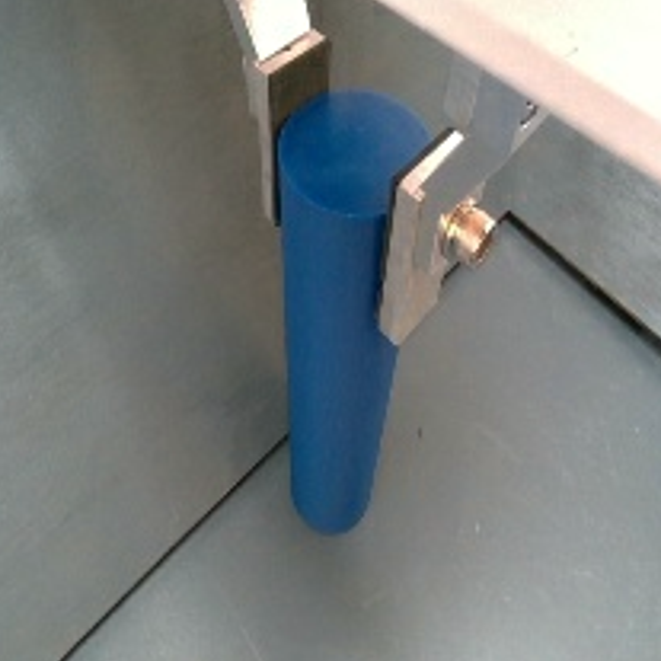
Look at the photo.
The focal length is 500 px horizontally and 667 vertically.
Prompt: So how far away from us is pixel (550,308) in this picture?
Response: The distance between the lens and pixel (550,308) is 310mm.

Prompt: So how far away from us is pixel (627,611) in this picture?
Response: The distance between the lens and pixel (627,611) is 227mm.

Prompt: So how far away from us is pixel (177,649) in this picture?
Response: The distance between the lens and pixel (177,649) is 208mm.

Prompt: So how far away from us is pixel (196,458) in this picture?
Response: The distance between the lens and pixel (196,458) is 224mm.

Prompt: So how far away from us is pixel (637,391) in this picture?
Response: The distance between the lens and pixel (637,391) is 285mm.

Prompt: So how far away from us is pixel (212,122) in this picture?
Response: The distance between the lens and pixel (212,122) is 221mm.

